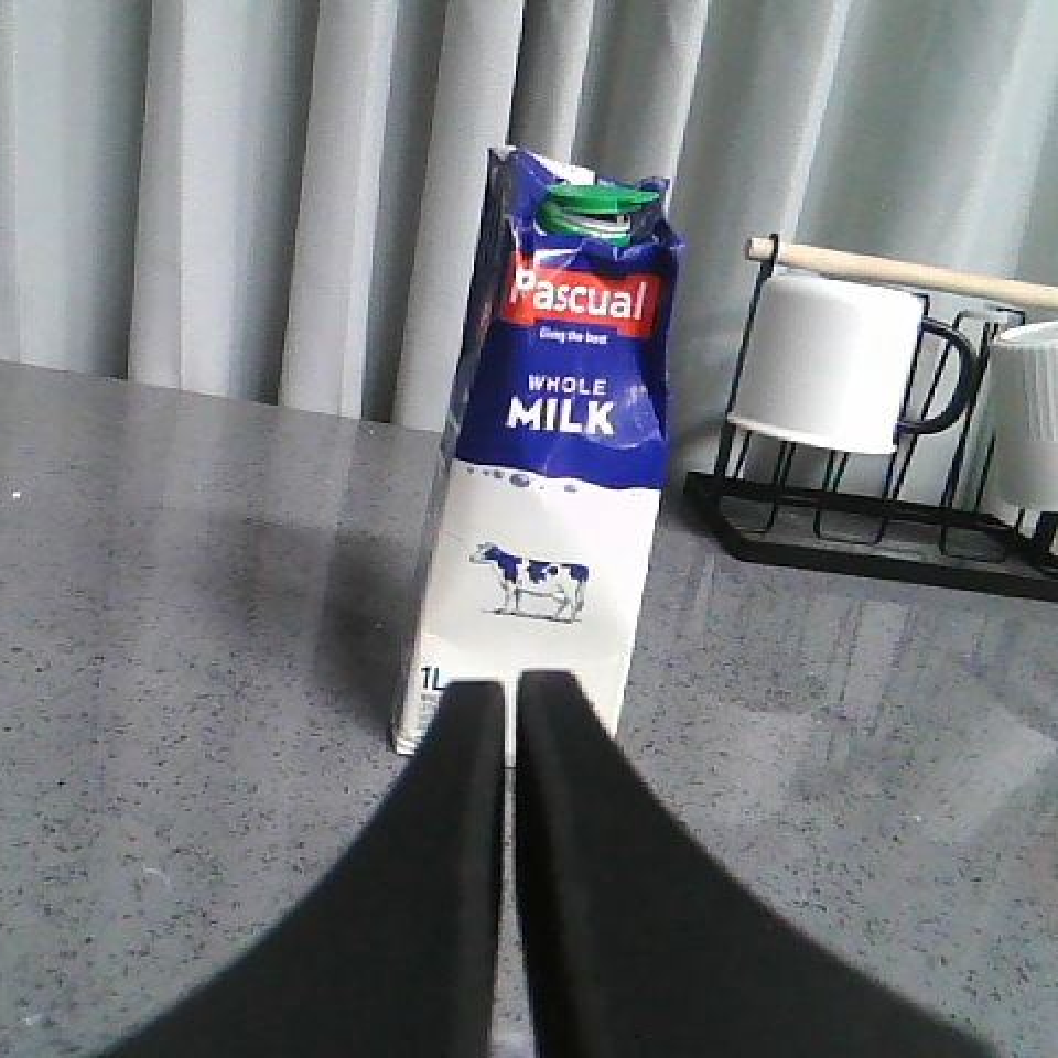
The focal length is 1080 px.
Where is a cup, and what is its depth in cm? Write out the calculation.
Pixel: (825, 373)
Edges: (749, 345), (971, 392)
Span in pixels = sqrt((971 - 749)**2 + (392 - 345)**2) = 227 px
Physical span ~ 13.1 cm
Distance = focal length * physical span / span in pixels = 1080 * 13.1 / 227 = 62.3 cm
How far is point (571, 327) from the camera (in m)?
0.326
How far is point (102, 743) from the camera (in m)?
0.342
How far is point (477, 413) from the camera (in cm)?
32.6
